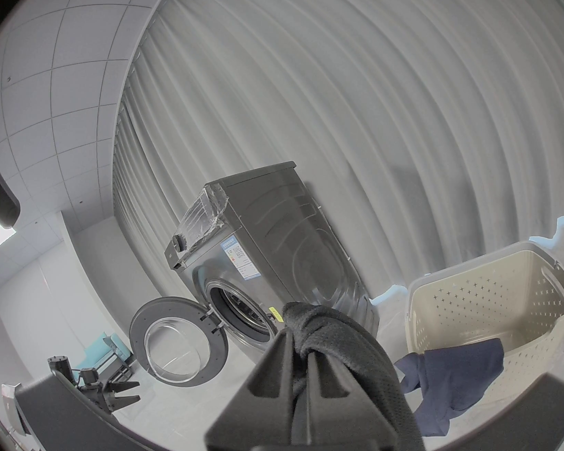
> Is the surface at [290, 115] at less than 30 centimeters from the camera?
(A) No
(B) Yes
A
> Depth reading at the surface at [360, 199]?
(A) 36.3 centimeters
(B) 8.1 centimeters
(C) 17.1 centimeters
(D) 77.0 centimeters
D
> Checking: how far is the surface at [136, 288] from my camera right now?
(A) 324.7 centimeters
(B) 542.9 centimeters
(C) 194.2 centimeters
A
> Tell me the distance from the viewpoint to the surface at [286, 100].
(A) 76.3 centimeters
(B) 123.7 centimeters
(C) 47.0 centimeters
A
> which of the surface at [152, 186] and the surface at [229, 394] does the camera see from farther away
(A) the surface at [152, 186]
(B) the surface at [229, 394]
A
